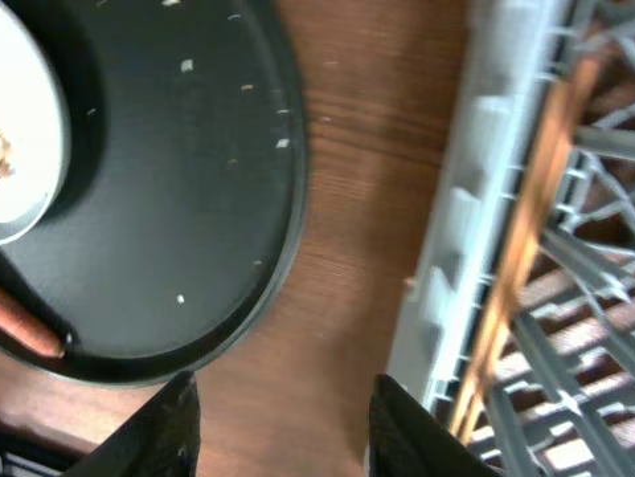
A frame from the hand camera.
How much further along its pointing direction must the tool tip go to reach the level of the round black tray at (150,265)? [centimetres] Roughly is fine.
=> 21 cm
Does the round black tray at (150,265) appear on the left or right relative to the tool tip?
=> left
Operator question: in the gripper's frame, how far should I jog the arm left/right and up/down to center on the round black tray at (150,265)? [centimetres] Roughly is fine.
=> left 10 cm and down 8 cm
